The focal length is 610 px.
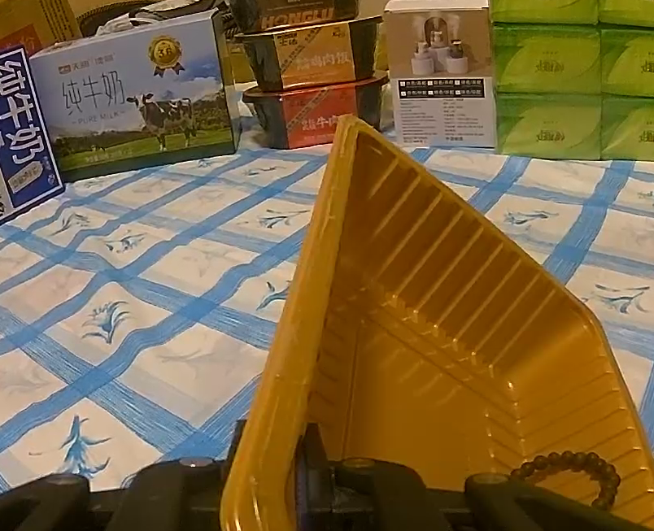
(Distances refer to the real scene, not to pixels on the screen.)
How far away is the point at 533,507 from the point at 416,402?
207mm

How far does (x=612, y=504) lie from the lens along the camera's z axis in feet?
0.814

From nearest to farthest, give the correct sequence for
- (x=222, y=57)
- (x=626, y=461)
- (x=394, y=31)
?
(x=626, y=461), (x=394, y=31), (x=222, y=57)

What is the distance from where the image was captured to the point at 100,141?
2.678 ft

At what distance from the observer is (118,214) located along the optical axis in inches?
27.07

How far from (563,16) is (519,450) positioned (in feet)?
1.711

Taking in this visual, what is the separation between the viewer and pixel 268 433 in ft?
0.393

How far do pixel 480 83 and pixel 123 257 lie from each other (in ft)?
1.523

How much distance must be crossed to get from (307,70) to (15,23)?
2.874ft

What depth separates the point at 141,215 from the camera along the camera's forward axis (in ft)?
2.224

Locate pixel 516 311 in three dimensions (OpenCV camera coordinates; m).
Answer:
(0.116, 0.027, 0.355)

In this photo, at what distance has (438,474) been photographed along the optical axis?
0.255m

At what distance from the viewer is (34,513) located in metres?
0.072

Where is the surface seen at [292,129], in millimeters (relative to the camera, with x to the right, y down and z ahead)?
(-46, -188, 821)

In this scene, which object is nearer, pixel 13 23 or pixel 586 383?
pixel 586 383

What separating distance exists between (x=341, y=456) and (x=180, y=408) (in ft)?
0.586

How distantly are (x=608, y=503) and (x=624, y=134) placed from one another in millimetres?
533

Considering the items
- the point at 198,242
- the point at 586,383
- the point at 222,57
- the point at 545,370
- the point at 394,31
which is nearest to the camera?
the point at 586,383

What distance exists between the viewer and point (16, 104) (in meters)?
0.720

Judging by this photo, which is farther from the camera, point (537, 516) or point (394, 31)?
point (394, 31)

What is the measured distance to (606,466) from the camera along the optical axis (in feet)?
0.869

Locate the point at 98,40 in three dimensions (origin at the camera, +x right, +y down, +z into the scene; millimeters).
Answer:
(-309, -315, 753)

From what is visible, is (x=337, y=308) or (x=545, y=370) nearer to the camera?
(x=337, y=308)
